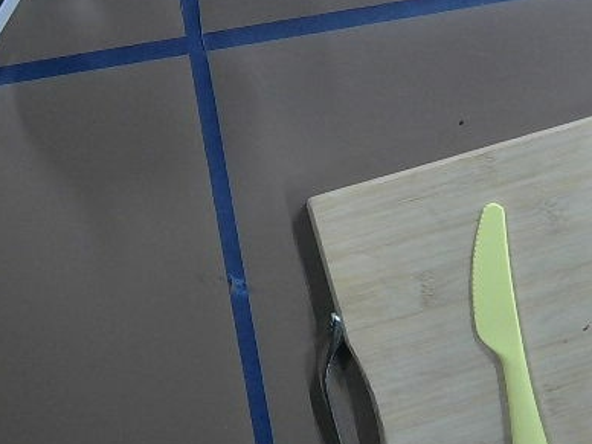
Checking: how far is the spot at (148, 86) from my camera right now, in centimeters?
38.5
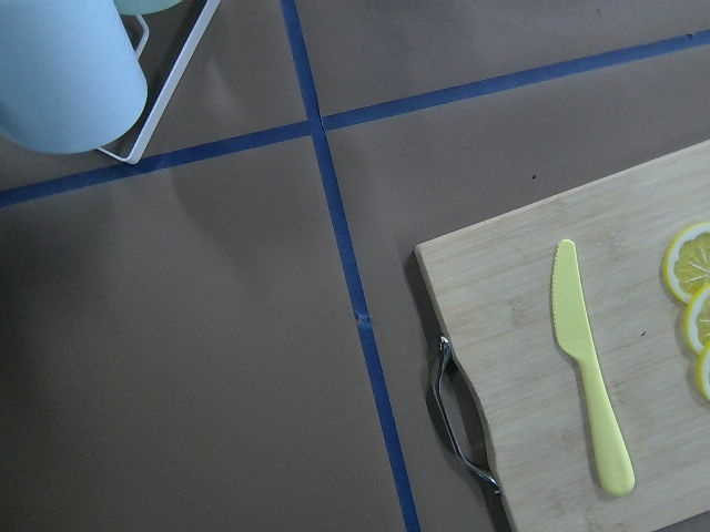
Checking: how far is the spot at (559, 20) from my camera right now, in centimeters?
35.4
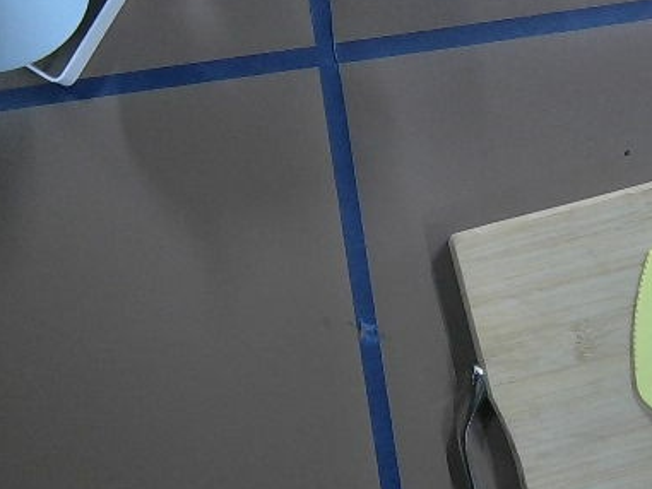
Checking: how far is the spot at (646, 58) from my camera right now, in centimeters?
37.3
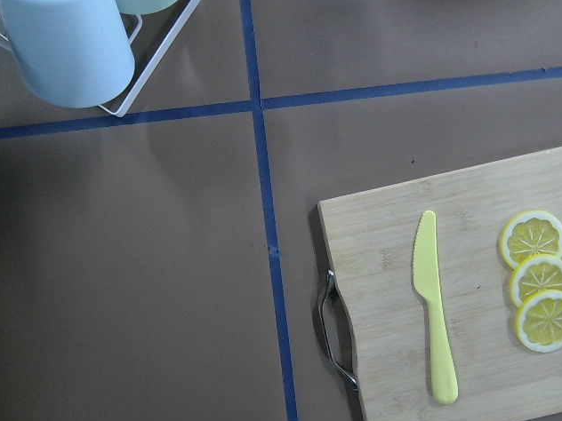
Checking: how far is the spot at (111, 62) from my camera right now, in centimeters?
27.0
